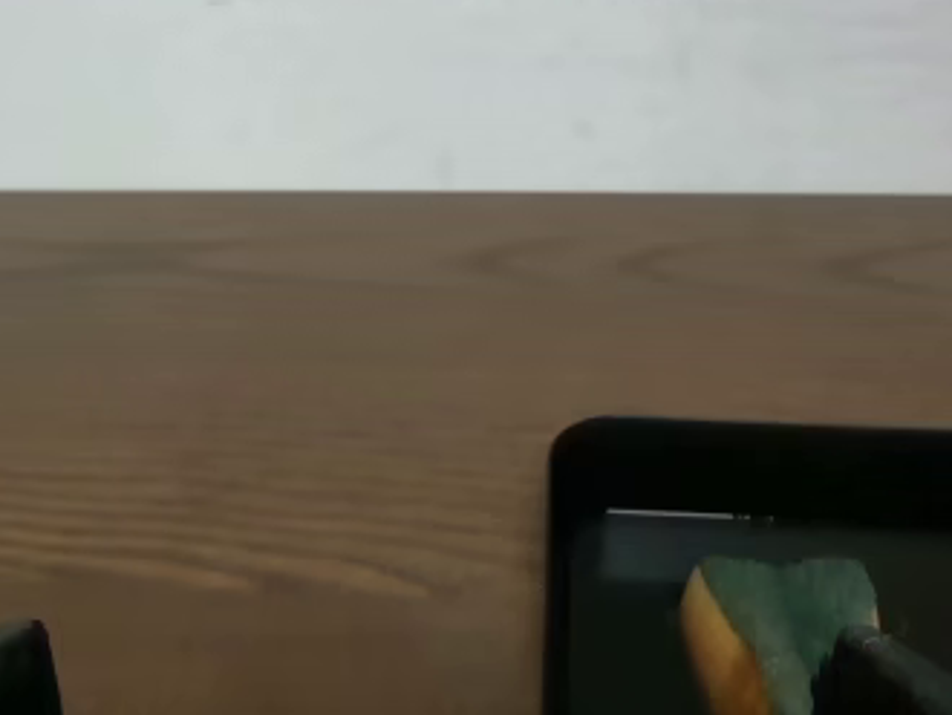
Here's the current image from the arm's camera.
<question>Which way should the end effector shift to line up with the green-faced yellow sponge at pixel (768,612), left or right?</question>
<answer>Right</answer>
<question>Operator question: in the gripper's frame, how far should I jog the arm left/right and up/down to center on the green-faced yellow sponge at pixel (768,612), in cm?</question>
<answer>Right: 9.5 centimetres, down: 11.6 centimetres</answer>
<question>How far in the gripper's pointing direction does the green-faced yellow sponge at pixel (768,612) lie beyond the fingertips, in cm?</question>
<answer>13.6 centimetres</answer>
